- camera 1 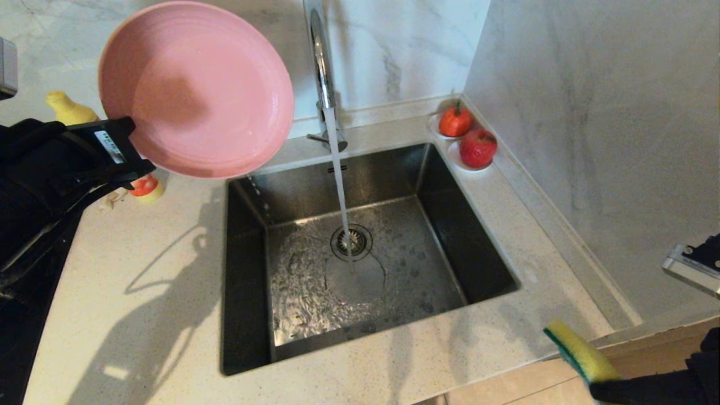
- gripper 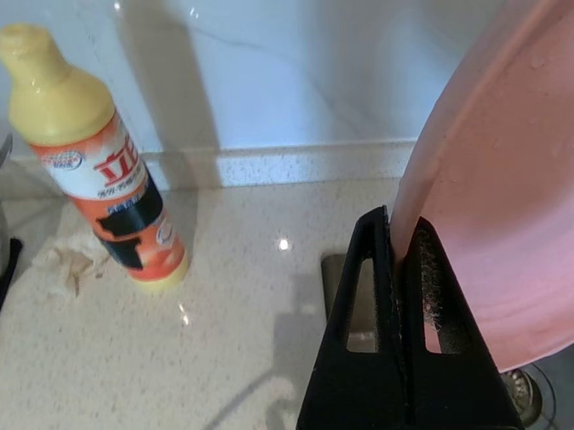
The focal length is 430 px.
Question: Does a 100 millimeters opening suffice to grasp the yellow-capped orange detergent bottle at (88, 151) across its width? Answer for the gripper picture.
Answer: yep

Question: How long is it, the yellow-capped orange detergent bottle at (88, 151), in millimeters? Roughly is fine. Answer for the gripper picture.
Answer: about 223 millimeters

